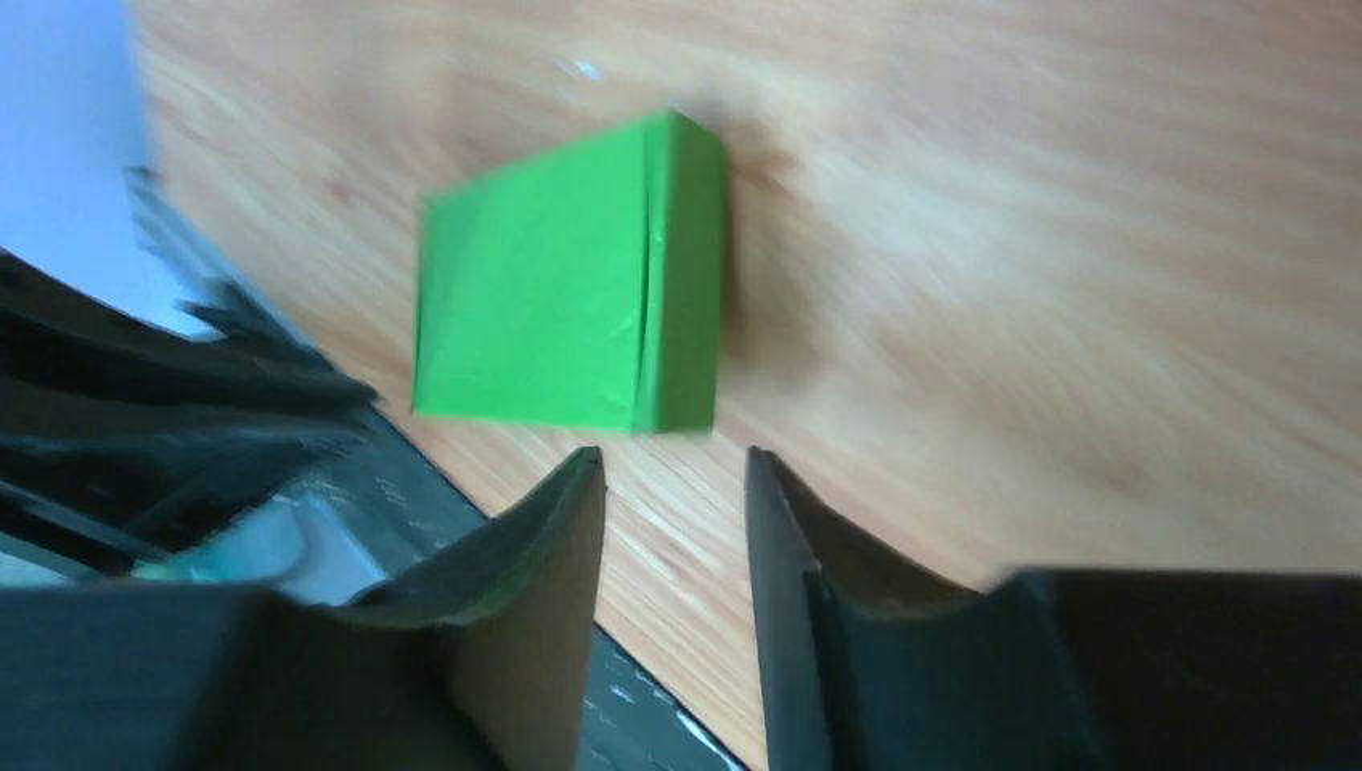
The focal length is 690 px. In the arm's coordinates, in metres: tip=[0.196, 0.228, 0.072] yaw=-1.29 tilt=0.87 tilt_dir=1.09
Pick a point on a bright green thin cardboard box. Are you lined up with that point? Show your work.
Bright green thin cardboard box: at (569, 288)
Going straight down, the gripper lands at: (798, 393)
Offset right in the picture ≈ -0.056 m
Offset up in the picture ≈ 0.027 m
Picture right, in the arm's axes = (cos(yaw), sin(yaw)) = (cos(-1.29), sin(-1.29)) = (0.277, -0.961)
Picture up, in the arm's axes = (-sin(yaw), cos(yaw)) = (0.961, 0.277)
Move = offset right × picture right + offset up × picture up = -0.056 × (0.277, -0.961) + 0.027 × (0.961, 0.277) = (0.010, 0.061) m
Target = tip + move = (0.196, 0.228) + (0.010, 0.061) = (0.206, 0.289) m
Distance to move = √(0.010² + 0.061²) = 0.062 m
Lined up (within 0.02 m)? 0.062 ≥ 0.02, so no
